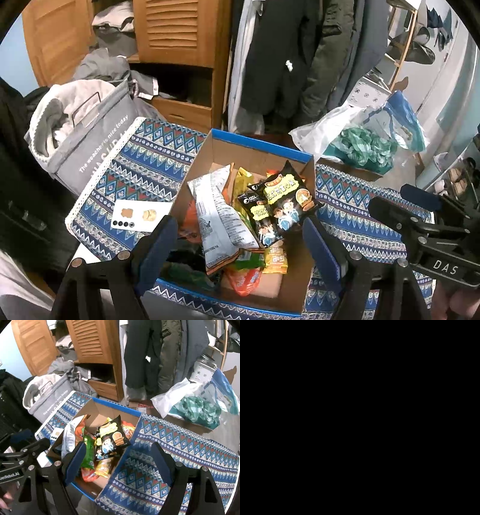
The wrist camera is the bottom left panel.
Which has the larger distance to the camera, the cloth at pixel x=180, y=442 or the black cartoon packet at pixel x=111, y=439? The farther one is the cloth.
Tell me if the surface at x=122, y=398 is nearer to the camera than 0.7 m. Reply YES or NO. NO
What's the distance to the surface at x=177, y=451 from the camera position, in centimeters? 33.6 cm, roughly.
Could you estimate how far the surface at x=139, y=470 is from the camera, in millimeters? Roughly 307 mm from the viewpoint.
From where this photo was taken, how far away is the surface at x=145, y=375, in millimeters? About 556 mm.
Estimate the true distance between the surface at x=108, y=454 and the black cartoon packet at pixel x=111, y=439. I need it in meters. Around 0.047 m.
